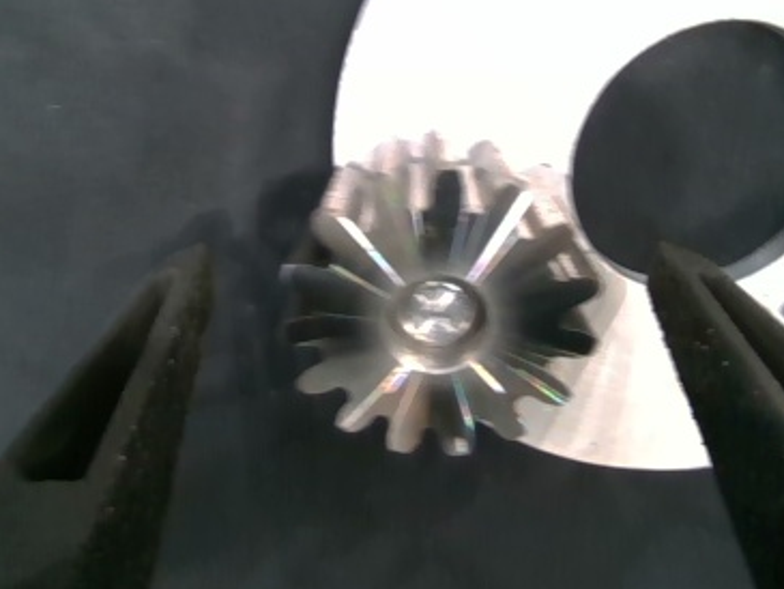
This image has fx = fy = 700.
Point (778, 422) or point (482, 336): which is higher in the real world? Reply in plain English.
Of point (778, 422) and point (482, 336), point (778, 422) is higher.
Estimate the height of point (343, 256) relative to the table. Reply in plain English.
Relative to the table, the height of point (343, 256) is 3.2cm.
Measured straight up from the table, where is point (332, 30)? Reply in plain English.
Measured up from the table, point (332, 30) is at 0.0cm.
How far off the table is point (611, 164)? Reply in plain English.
Point (611, 164) is 0.0cm above the table.
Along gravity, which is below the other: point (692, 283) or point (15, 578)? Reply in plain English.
The one that's lower is point (692, 283).
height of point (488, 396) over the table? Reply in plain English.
Relative to the table, the height of point (488, 396) is 3.5cm.
